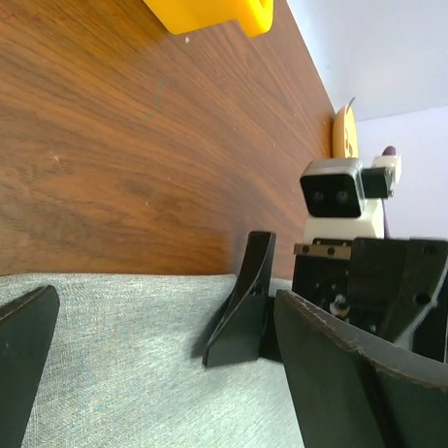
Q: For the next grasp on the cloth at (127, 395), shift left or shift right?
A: Left
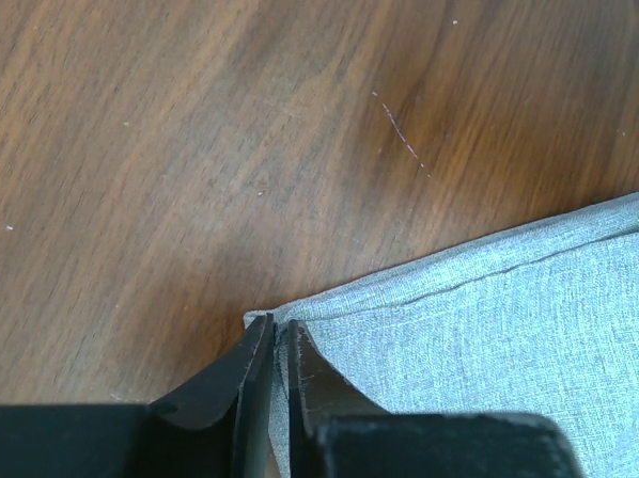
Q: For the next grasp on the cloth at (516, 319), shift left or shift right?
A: Right
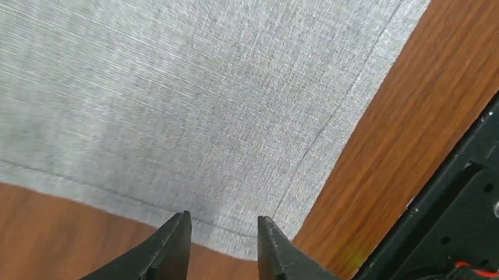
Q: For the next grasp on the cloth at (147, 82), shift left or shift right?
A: Left
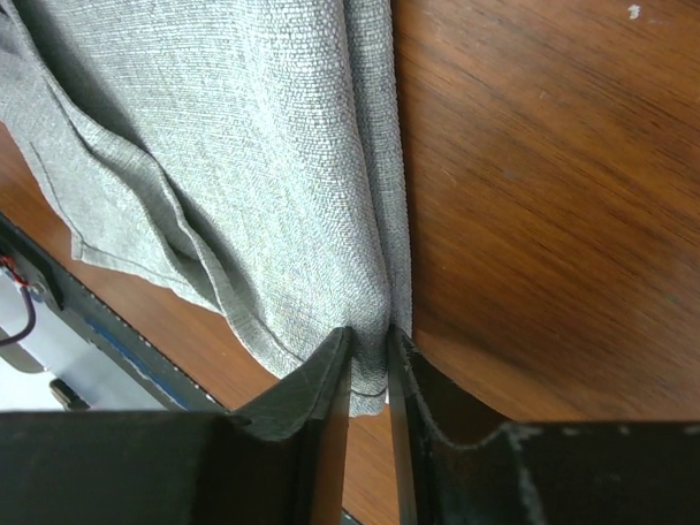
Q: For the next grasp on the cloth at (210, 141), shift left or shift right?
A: Left
